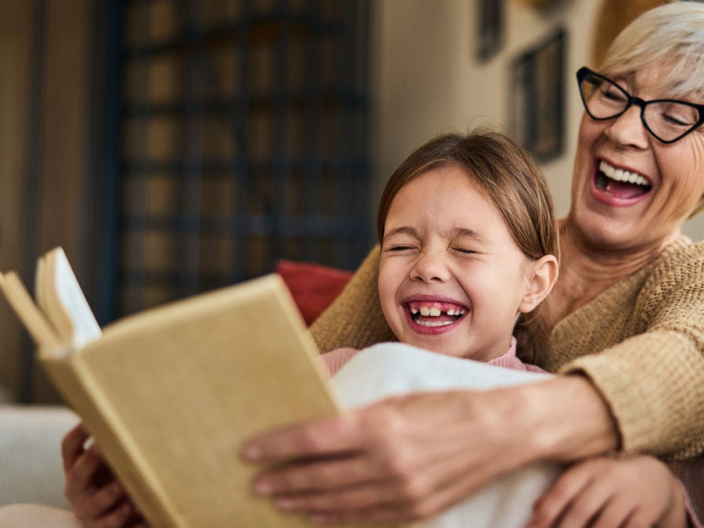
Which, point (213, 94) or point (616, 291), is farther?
point (213, 94)

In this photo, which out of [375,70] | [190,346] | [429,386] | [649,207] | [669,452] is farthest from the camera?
[375,70]

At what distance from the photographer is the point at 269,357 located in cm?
62

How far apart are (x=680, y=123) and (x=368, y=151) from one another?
330 cm

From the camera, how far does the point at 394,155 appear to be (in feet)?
13.8

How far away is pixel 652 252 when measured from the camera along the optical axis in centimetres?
137

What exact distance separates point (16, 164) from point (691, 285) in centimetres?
476

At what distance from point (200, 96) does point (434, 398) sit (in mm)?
4329

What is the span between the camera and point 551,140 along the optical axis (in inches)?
97.5

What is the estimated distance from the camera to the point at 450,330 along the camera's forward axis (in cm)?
113

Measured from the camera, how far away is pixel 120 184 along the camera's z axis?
171 inches

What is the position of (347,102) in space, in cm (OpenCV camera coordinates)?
(-2, -80, 445)

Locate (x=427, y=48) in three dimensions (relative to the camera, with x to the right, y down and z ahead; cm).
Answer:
(32, -93, 385)

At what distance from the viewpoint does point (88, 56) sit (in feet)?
17.1

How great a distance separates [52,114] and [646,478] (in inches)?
195

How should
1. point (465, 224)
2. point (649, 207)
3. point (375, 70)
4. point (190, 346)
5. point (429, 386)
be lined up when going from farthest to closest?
point (375, 70), point (649, 207), point (465, 224), point (429, 386), point (190, 346)

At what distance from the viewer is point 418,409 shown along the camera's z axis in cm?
67

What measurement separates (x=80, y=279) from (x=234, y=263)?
82 centimetres

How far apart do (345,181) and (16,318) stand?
205cm

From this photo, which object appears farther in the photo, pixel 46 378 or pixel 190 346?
pixel 46 378

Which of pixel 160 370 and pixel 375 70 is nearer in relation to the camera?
pixel 160 370

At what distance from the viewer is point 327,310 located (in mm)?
1456

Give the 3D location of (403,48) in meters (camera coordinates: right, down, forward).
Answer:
(0.24, -1.02, 4.25)
